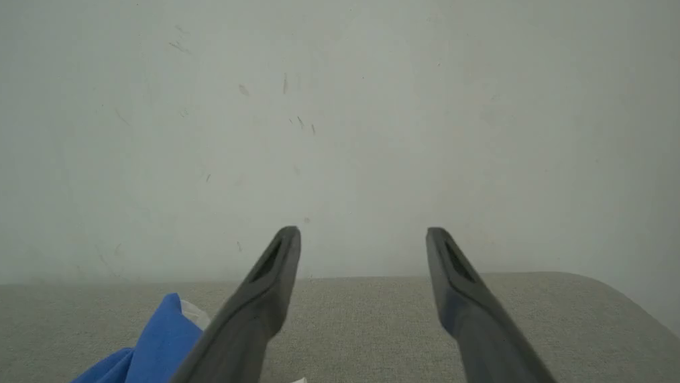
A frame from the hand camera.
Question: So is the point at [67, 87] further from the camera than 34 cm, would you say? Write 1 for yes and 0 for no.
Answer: 1

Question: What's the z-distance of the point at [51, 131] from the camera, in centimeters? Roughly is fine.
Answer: 55 cm

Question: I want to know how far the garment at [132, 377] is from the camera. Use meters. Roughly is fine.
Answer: 0.23 m

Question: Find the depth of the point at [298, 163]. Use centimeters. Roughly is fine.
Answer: 53 cm

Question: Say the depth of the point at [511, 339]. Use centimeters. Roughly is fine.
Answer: 6 cm

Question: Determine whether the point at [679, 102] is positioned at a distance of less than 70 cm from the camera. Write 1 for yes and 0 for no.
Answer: 1

